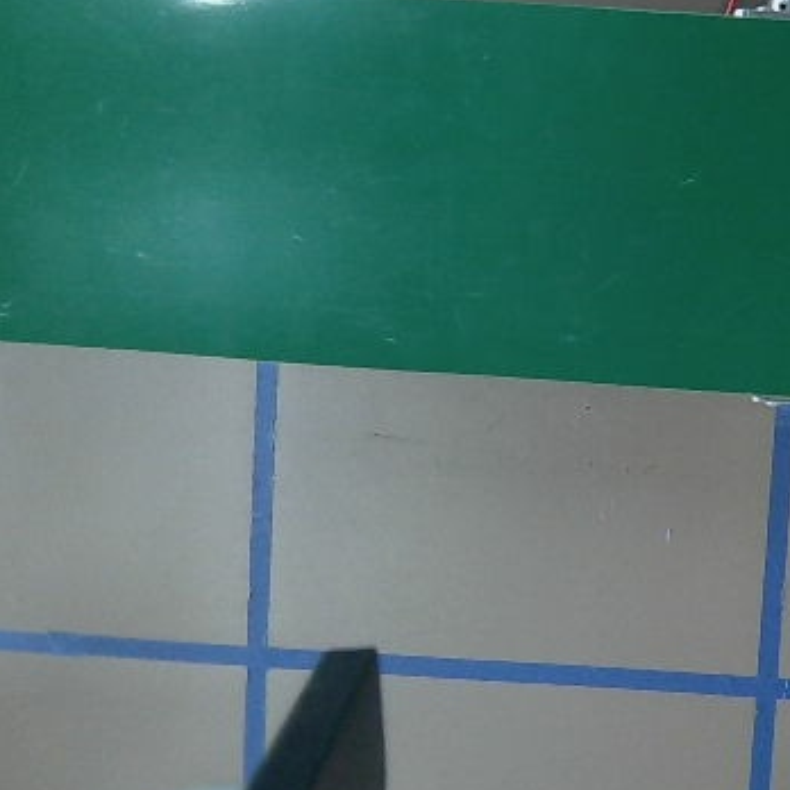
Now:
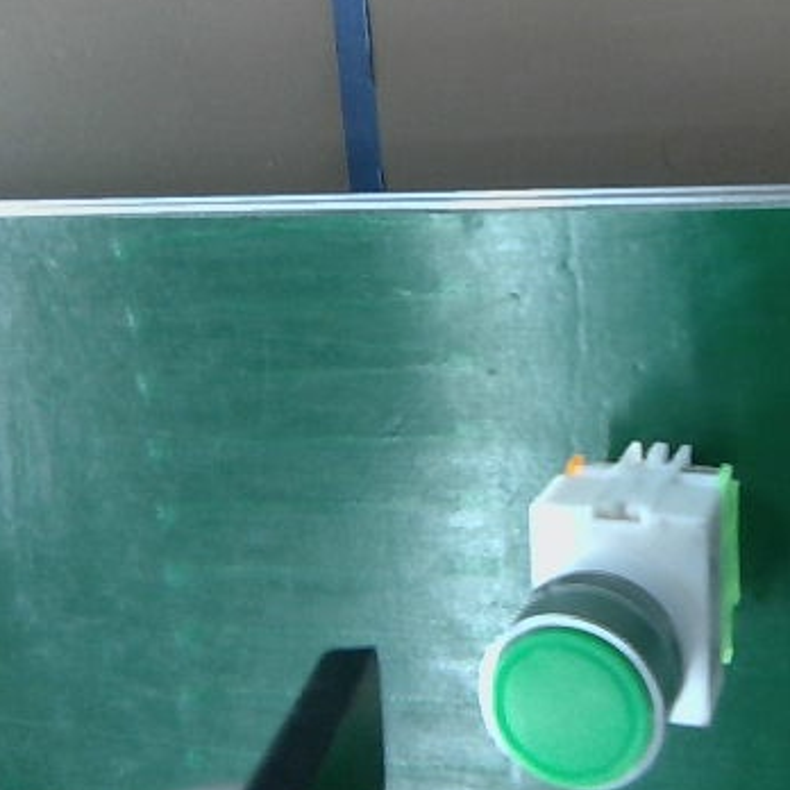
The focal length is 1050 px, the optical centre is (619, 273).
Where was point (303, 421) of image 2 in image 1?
[254, 105]
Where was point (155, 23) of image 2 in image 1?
out of view
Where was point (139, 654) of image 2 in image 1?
[128, 241]
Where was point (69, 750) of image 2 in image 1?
[68, 304]
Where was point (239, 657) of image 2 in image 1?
[194, 241]
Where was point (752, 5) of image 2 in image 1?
out of view
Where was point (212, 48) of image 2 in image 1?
out of view
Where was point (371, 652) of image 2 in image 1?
on the gripper
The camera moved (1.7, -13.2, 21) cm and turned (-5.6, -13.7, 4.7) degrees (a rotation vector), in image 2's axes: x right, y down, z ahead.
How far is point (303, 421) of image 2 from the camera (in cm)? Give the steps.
In image 1: (254, 105)
Lens distortion: small
Without the rotation = (254, 105) rotated by (5.6, 13.7, -4.7) degrees = (498, 29)
Parallax in y = 29 − 421 = -392 px
Pixels from centre = 29 − 273 = -244 px
Depth = (focal length × move down − pixels from centre × move ahead) / parallax = (1050 × (-13.2) − (-244) × 21) / (-392) = (-13860 − (-5124)) / (-392) = -8736 / (-392) = 22.3 cm
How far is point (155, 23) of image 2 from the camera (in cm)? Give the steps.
In image 1: out of view, so can't triangulate
Estimated depth ≈ 28.9 cm
